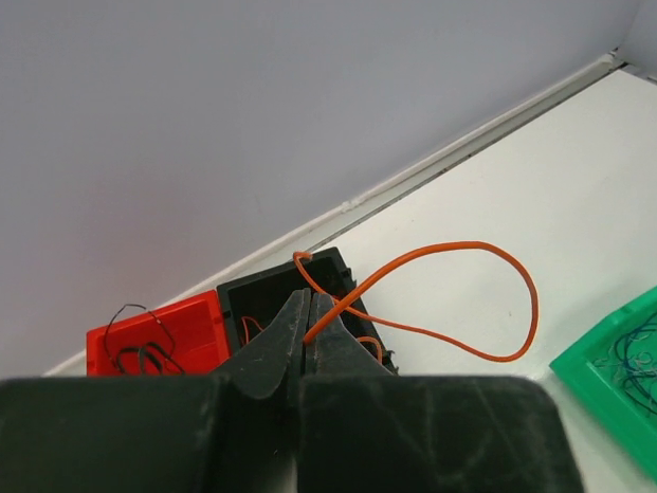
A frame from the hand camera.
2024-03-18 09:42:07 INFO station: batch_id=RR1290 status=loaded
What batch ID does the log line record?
The log line records the batch ID RR1290.
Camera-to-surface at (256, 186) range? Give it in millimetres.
Its depth is about 443 mm.
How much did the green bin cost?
The photo can't show what the green bin cost, so I can't tell.
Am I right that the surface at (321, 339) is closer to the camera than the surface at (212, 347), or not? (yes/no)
yes
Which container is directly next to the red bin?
The black bin
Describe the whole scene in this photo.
A dark gripper reaches over a white table beside a plain grey wall, with a looped orange cable at its tip. Red and black bins holding cables sit side by side near the wall. A green bin with thin, dark wires in it is at the right edge.
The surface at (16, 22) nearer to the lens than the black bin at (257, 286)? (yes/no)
yes
